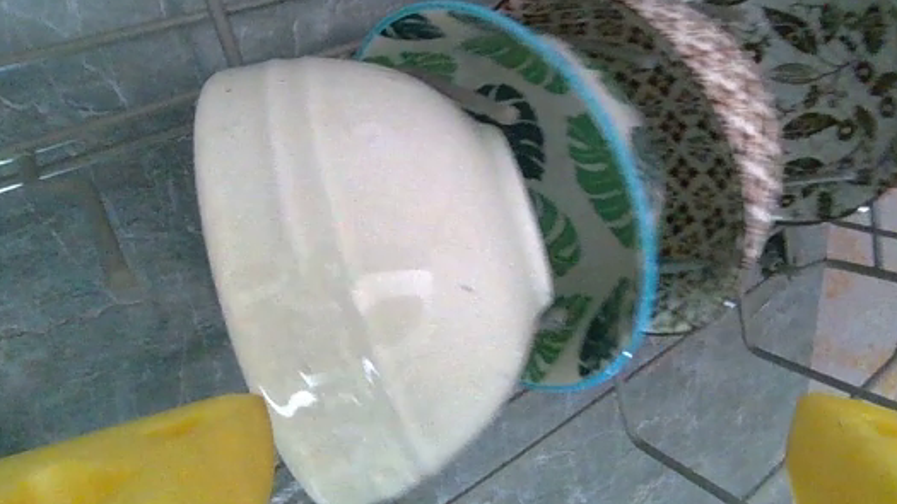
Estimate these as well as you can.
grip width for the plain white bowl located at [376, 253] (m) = 0.07
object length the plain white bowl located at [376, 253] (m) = 0.10
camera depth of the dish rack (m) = 0.20
